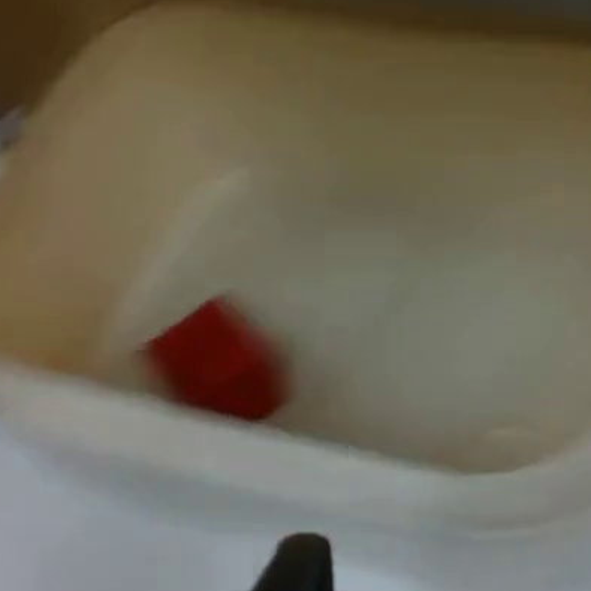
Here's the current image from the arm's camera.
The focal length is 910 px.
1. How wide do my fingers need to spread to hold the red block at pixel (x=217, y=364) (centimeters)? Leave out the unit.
5.3
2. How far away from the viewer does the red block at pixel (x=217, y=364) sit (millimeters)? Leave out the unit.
461
